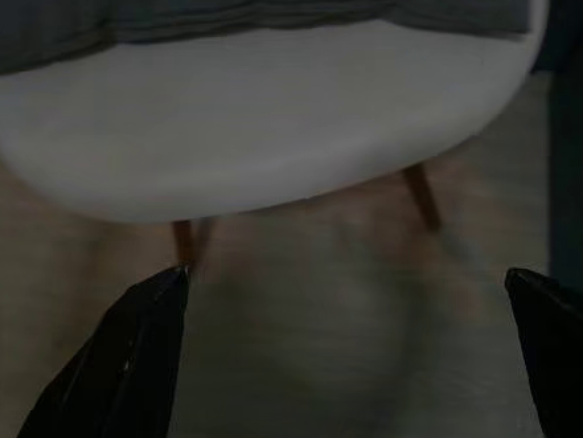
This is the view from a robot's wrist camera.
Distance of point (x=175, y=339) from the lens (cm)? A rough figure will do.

10 cm

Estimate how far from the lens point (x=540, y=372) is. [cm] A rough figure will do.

10 cm

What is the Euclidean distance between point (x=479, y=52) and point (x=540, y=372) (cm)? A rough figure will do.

30 cm

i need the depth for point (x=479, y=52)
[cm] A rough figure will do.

35 cm

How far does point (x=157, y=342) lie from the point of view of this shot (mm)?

88 mm

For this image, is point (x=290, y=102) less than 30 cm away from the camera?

nope

